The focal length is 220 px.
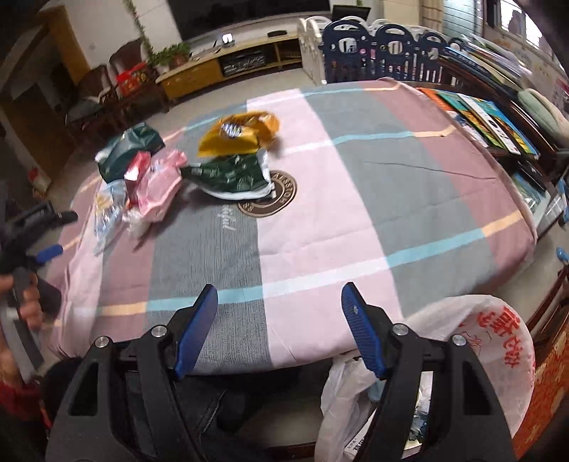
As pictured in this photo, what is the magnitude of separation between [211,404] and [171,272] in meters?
0.171

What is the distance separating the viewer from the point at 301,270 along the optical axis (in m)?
0.222

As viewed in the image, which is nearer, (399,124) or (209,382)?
(209,382)

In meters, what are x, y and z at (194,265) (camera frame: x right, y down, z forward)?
(-0.106, 0.042, 0.248)

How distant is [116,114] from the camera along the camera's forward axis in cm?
163.6

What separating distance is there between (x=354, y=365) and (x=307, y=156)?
0.279 m

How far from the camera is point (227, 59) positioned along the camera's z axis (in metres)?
1.629

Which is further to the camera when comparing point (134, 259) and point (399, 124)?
point (399, 124)

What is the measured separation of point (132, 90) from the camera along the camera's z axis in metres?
1.512

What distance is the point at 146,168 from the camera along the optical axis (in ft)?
0.907

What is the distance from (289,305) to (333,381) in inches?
3.74

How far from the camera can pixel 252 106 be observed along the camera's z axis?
44.3 centimetres

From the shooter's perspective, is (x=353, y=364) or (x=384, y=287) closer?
(x=353, y=364)

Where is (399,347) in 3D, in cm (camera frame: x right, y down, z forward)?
(4.4, 4.4, 6.4)

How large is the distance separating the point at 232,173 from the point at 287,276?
153mm

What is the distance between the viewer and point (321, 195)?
0.884 feet

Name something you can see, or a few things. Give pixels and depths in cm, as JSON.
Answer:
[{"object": "counter", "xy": [355, 220], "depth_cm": 24.2}]

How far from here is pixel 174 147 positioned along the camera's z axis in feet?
1.331
